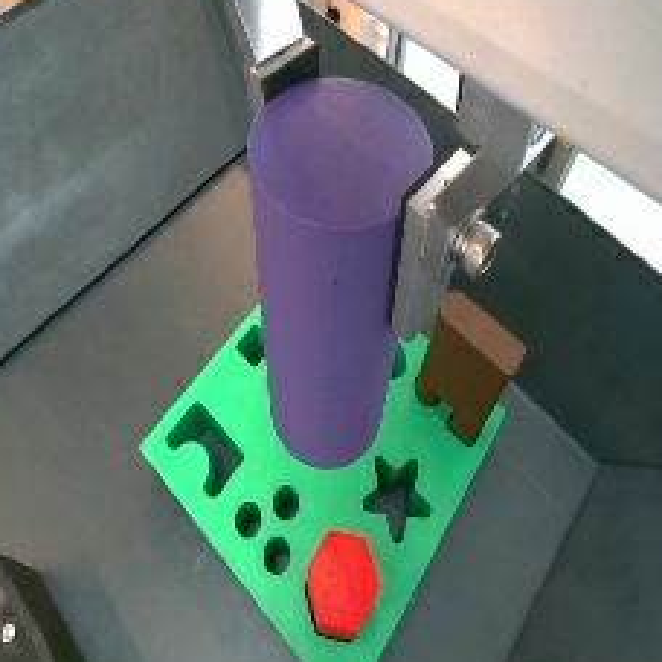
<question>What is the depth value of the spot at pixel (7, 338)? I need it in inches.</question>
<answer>approximately 18.3 inches</answer>
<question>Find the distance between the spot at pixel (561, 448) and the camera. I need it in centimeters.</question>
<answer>approximately 44.8 centimeters</answer>
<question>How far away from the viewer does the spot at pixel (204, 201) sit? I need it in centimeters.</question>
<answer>approximately 56.3 centimeters</answer>
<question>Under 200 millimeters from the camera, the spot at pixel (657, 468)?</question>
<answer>no</answer>
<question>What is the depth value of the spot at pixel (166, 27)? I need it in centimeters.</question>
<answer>approximately 53.9 centimeters</answer>
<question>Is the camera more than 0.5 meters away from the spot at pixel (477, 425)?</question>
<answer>no</answer>
